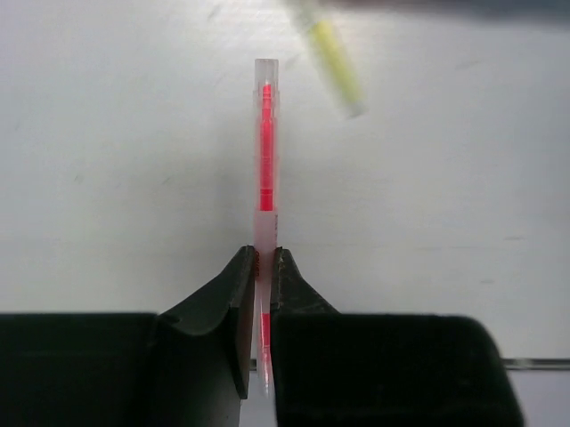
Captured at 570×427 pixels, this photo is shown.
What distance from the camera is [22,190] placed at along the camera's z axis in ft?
0.69

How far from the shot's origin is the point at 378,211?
0.23 meters

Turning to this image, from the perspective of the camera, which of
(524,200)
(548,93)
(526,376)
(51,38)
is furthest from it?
(526,376)

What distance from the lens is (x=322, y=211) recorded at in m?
0.22

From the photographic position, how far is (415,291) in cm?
24.6

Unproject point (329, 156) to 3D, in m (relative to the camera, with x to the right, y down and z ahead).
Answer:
(0.031, -0.037, 0.212)

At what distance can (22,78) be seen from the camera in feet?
0.62

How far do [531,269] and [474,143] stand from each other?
0.11 meters

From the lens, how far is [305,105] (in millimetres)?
201

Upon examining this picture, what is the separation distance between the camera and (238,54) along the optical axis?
7.50 inches

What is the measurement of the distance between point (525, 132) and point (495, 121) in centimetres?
2.2

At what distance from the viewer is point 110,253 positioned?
0.23 m

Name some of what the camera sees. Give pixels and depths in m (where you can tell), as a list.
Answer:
- thin red-pink translucent pen (265, 133)
- thin pale-yellow pen (334, 63): 0.194 m
- white tabletop (107, 178): 0.210 m

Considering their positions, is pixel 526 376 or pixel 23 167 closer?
pixel 23 167

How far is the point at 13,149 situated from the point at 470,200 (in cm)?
28.2

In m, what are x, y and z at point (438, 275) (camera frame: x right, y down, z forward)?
(0.112, 0.041, 0.242)

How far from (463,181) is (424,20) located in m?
0.10

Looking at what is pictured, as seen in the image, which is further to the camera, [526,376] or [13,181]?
[526,376]
